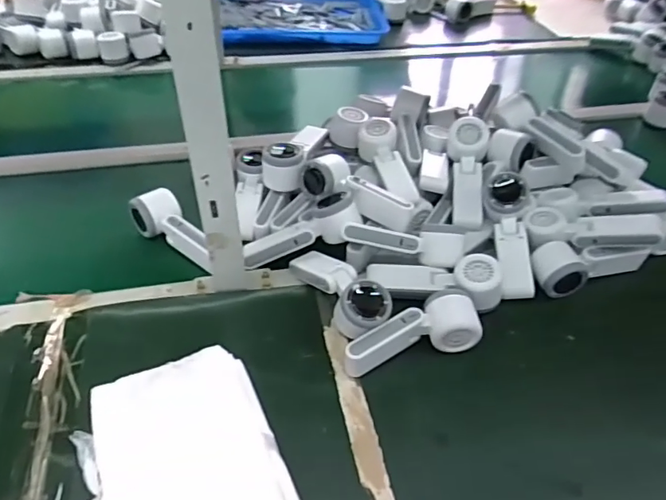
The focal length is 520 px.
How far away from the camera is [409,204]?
682 millimetres

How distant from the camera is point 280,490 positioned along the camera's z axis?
45.7 centimetres

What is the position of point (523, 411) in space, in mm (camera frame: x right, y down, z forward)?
(221, 187, 605)

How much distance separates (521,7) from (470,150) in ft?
3.192

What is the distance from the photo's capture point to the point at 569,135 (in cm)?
73.6

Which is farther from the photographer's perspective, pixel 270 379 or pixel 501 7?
pixel 501 7

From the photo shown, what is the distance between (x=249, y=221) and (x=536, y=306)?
399 millimetres

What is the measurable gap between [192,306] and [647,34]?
4.040 ft

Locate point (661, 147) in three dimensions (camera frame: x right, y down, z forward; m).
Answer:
(0.688, -0.214, 1.092)

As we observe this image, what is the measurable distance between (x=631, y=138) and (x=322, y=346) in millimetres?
794

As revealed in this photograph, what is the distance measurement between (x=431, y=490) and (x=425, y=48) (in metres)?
0.976

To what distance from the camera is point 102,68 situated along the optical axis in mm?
1125

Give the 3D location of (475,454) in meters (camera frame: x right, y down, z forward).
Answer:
(0.183, 0.261, 0.667)

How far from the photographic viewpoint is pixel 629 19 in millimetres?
1362

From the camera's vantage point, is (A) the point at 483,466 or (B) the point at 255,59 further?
(B) the point at 255,59

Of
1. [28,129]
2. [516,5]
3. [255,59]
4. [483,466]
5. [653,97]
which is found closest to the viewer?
[483,466]

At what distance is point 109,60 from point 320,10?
21.98 inches

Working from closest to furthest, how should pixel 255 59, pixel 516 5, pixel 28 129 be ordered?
pixel 255 59
pixel 516 5
pixel 28 129

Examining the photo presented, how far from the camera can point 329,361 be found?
59.1 centimetres

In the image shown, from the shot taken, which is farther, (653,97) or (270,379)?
(653,97)

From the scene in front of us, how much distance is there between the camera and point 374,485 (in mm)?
496

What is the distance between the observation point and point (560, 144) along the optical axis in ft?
2.382

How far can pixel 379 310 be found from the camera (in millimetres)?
589
